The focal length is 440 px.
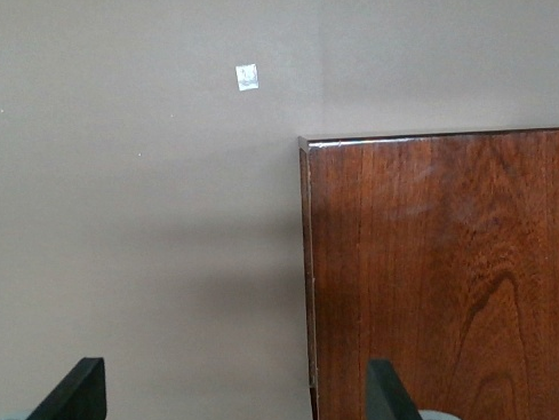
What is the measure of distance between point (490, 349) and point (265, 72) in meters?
0.378

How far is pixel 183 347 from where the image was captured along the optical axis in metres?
0.594

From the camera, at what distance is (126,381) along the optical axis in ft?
1.975

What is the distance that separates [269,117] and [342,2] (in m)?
0.159

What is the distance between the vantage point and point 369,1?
0.522m

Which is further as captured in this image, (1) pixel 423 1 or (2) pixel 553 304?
(1) pixel 423 1

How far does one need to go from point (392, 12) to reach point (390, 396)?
19.83 inches

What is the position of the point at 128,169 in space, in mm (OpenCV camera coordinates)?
(-191, -51, 553)

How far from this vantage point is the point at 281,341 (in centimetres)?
59.3

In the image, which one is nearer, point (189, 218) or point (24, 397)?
point (189, 218)

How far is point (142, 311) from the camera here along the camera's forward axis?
585 mm

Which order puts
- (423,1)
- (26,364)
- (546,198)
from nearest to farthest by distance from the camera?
(546,198), (423,1), (26,364)

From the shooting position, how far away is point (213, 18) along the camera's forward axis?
0.522 m

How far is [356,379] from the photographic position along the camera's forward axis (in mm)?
379

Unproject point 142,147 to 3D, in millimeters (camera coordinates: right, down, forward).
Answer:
(-172, -79, 548)

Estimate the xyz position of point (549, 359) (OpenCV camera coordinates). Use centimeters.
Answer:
(22.6, 12.5, 37.9)

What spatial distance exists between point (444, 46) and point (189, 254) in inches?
16.01

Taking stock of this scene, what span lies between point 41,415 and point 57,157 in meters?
0.501

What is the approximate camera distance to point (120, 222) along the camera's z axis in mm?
565

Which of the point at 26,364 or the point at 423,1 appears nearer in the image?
the point at 423,1

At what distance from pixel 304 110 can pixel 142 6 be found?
231mm

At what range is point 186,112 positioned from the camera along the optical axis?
0.542 metres

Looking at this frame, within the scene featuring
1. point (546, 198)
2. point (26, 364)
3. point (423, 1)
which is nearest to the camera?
point (546, 198)
